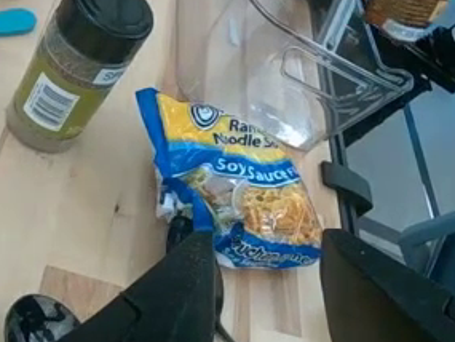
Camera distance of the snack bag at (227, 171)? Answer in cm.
Depth: 33.2 cm.
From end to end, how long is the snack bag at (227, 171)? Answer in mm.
152 mm end to end.
